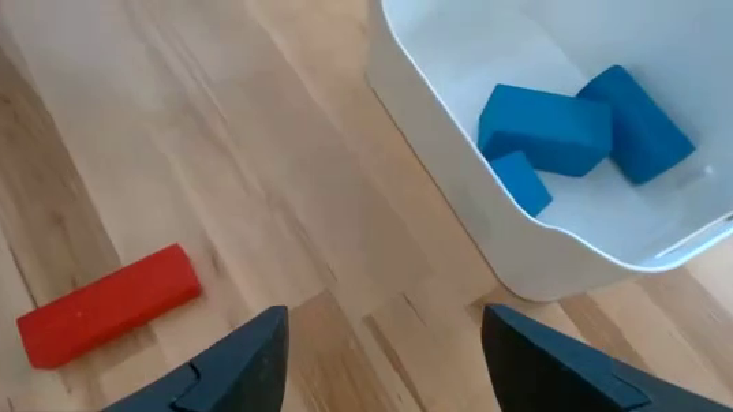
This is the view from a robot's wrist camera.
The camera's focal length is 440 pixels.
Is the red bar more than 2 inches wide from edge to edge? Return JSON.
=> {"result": false}
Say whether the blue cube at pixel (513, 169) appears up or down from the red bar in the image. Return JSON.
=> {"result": "up"}
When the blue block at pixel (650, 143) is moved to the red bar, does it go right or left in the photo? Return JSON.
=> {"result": "left"}
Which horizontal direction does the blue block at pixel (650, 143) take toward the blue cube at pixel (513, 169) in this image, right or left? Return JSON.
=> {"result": "left"}
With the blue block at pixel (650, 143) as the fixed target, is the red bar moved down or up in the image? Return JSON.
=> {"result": "up"}
